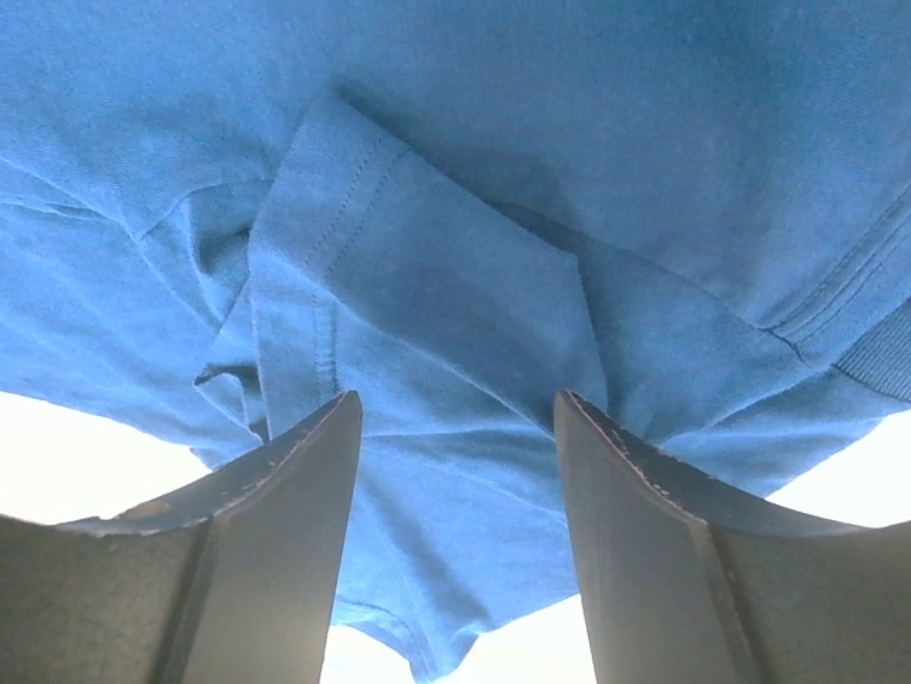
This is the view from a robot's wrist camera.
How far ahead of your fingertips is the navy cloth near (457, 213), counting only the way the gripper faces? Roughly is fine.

0.04 m.

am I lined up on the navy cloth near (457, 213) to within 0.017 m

No.

